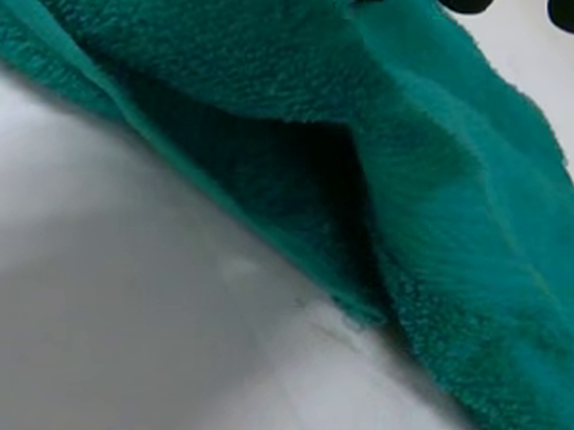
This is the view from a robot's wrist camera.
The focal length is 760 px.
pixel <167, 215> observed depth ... 210mm.
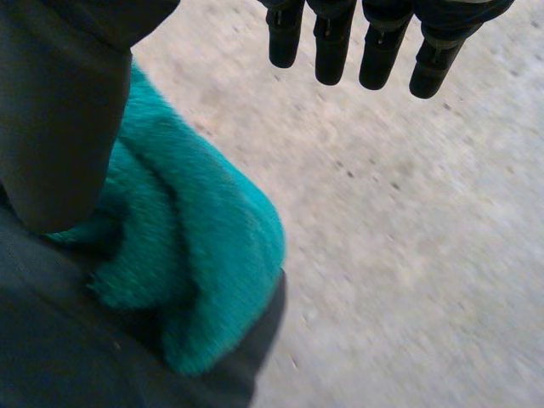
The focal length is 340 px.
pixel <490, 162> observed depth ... 515mm.
